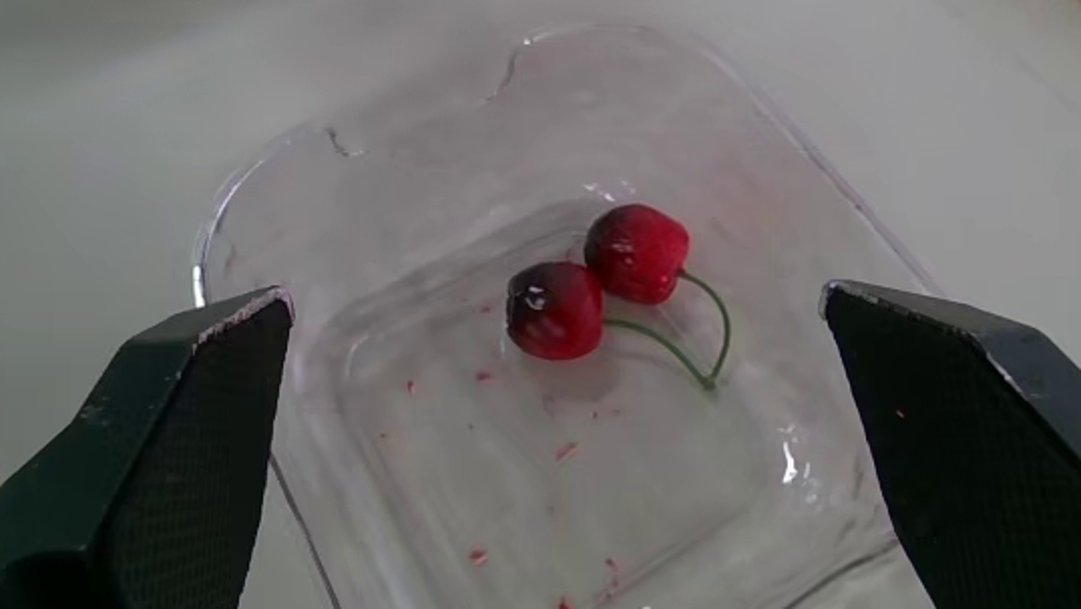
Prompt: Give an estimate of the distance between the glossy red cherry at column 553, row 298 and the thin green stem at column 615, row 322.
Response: Around 1.1 in, point to point.

